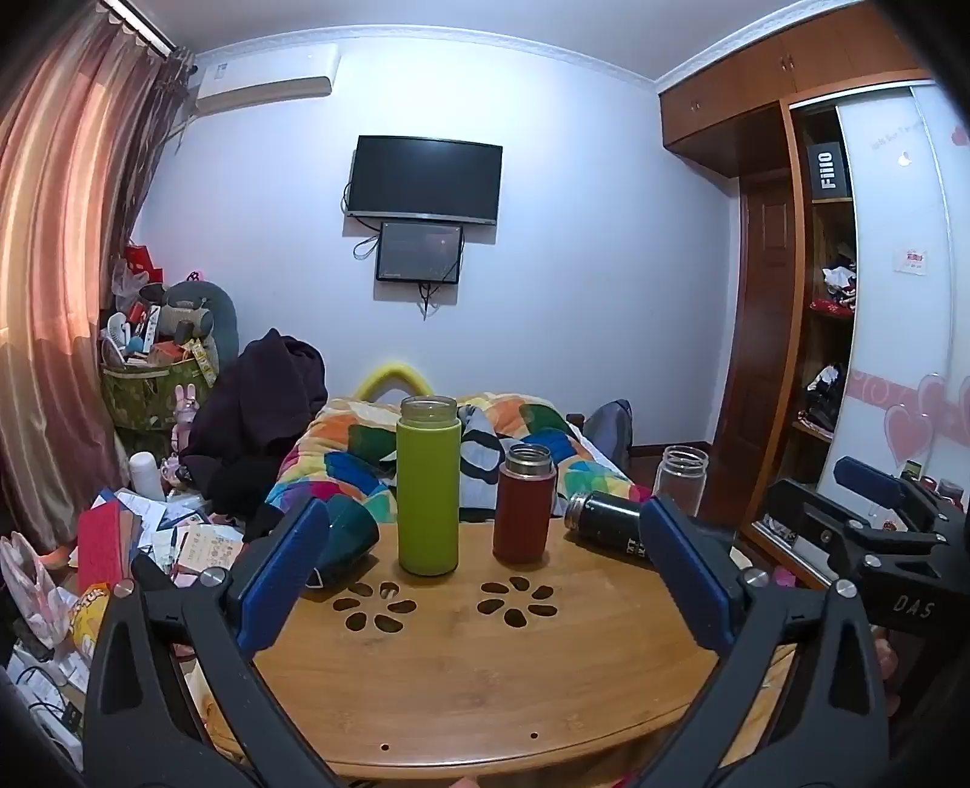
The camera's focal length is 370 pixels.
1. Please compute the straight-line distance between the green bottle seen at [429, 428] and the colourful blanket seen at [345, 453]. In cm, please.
Estimated: 59.0 cm.
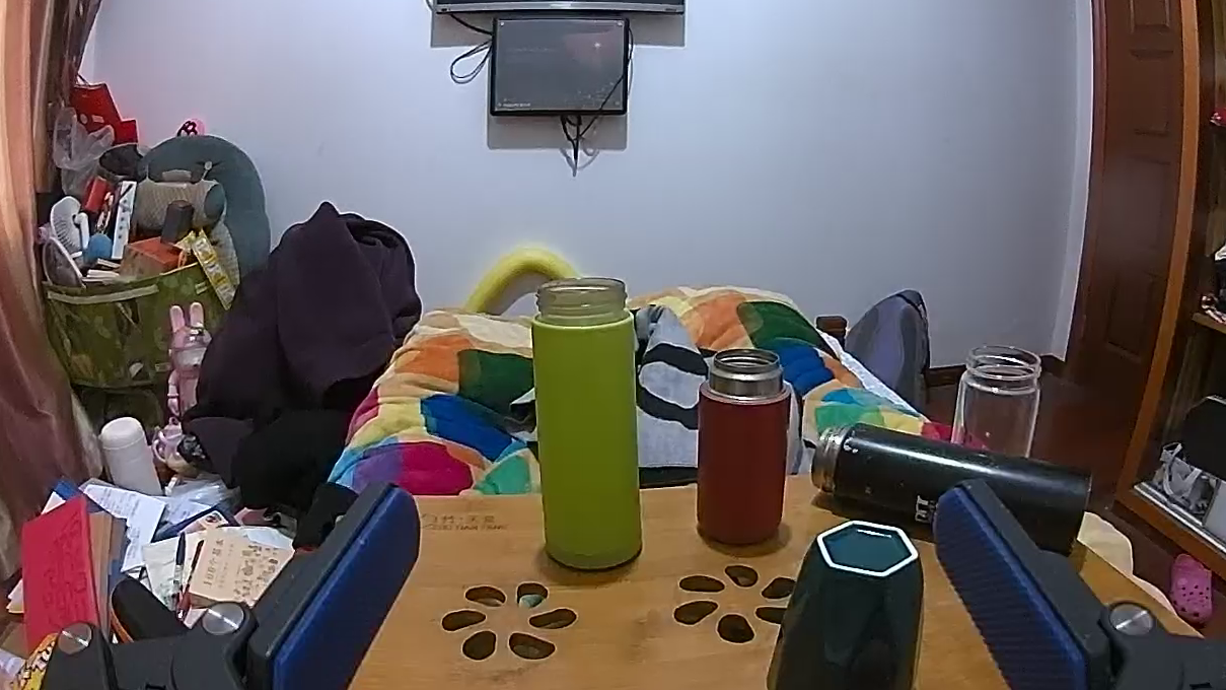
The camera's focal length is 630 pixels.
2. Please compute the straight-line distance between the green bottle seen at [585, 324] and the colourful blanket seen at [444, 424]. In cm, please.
Estimated: 52.7 cm.
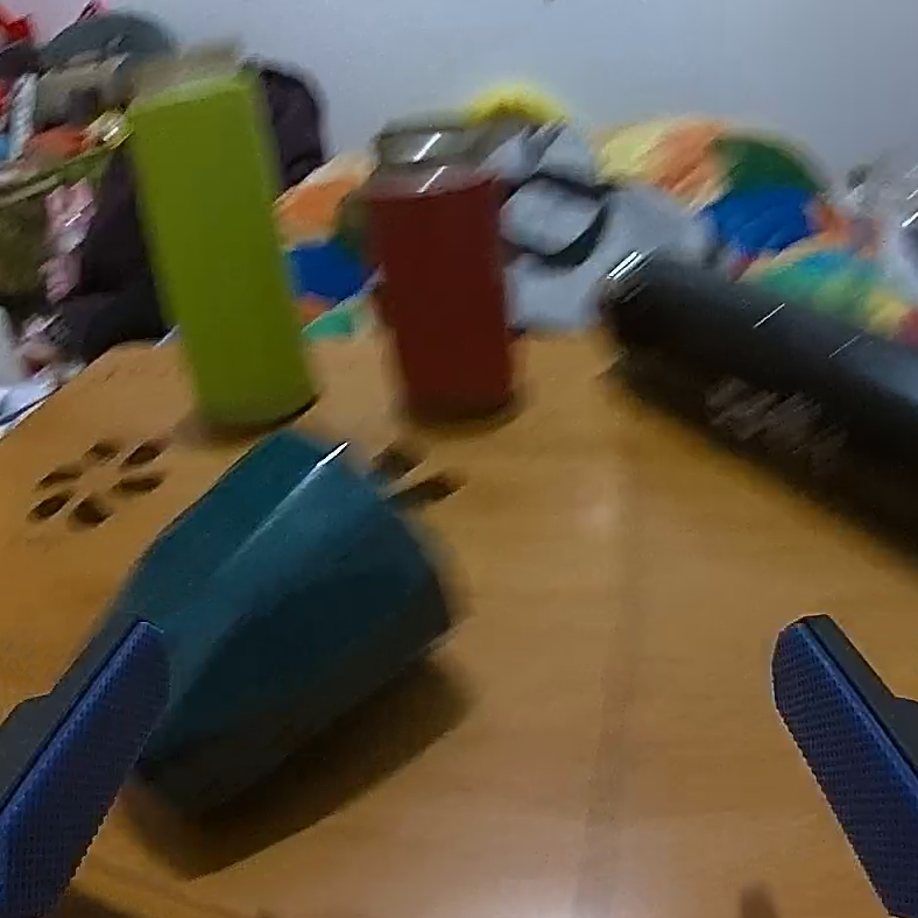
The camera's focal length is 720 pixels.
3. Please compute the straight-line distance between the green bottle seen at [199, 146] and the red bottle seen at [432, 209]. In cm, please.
Estimated: 10.5 cm.
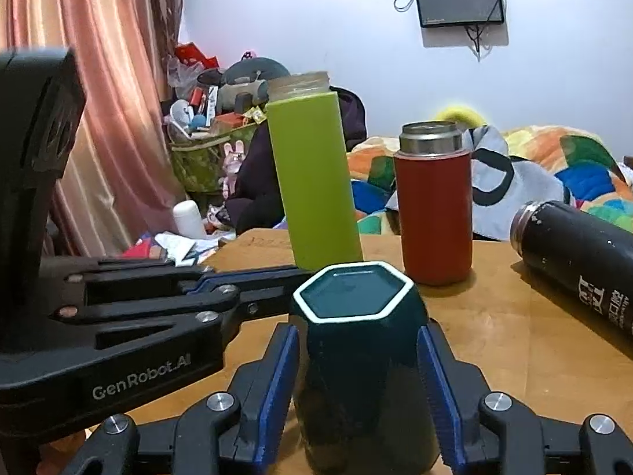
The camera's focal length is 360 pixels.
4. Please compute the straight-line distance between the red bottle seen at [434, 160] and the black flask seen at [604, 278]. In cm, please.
Estimated: 14.5 cm.
